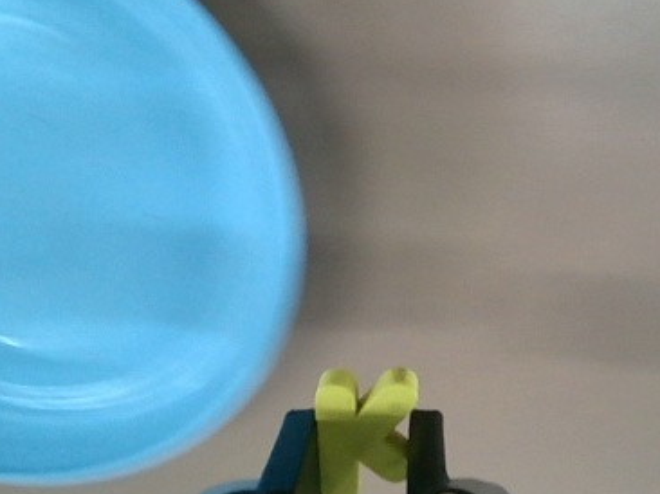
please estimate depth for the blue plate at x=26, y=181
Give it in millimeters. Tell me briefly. Depth: 240 mm.
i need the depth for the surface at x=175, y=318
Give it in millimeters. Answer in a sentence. It's 252 mm away.
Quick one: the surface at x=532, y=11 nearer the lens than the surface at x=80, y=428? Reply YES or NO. YES.
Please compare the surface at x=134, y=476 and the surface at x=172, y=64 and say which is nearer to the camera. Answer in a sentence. The surface at x=172, y=64 is nearer the lens.
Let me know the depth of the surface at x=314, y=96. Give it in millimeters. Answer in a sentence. Its depth is about 219 mm.
